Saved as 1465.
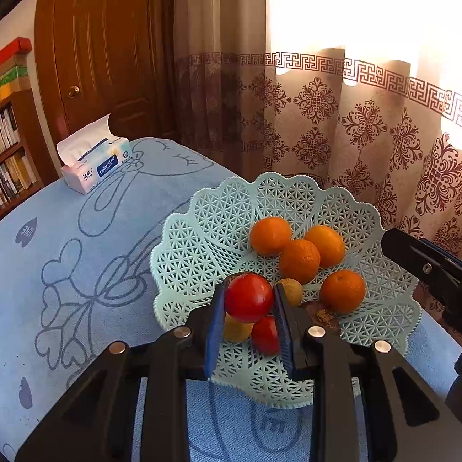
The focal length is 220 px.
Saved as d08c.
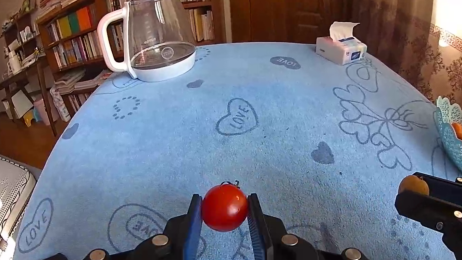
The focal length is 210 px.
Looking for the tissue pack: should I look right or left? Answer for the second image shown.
right
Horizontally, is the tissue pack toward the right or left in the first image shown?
left
